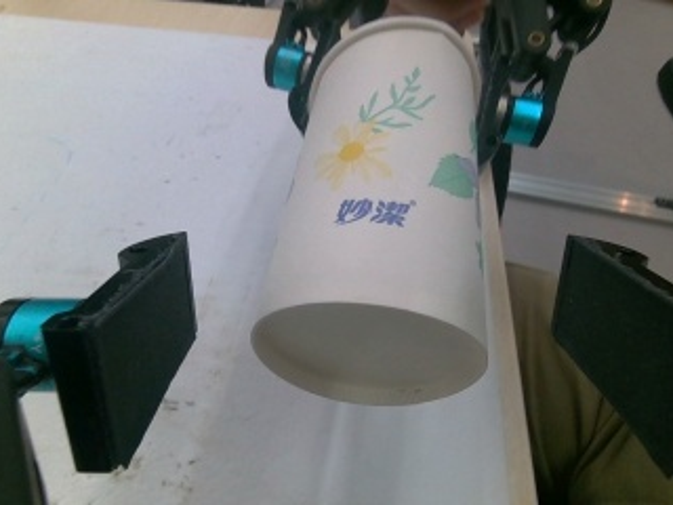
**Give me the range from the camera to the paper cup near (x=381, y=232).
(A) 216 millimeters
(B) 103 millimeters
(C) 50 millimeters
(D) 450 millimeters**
(B)

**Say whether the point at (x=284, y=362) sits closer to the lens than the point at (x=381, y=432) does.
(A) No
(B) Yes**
(B)

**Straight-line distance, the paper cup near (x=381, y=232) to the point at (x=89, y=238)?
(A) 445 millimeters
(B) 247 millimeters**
(B)

